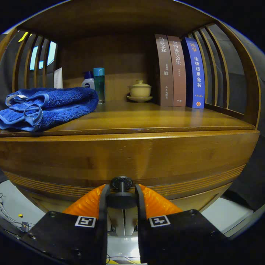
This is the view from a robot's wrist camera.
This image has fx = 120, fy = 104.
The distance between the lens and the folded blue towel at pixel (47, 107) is thirteen centimetres.
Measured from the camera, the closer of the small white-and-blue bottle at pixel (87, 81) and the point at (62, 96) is the point at (62, 96).
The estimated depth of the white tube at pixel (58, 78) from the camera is thirty-one centimetres.
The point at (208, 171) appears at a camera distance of fifteen centimetres.
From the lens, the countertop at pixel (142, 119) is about seventeen centimetres away.
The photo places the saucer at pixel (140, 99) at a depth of thirty-six centimetres.
